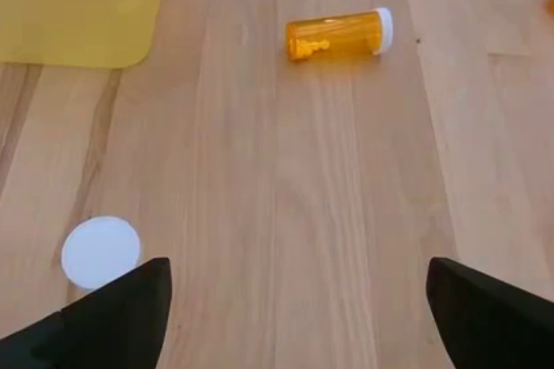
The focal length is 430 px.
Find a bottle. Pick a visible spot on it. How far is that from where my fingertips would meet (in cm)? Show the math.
Where the fingertips would meet: at (298, 273), depth ≈ 10.9 cm
Bottle: at (356, 33), depth ≈ 25.9 cm
Forward = object depth - fingertip depth = 25.9 - 10.9 = 15.0 cm
Right of the fingertips ≈ 4.9 cm
Down from the fingertips ≈ -12.0 cm
Straight-line distance = √(forward² + right² + down²) = √(15.0² + 4.9² + (-12.0)²) = 19.8 cm
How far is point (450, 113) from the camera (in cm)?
25.7
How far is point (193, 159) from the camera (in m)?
0.232
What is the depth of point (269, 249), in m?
0.212
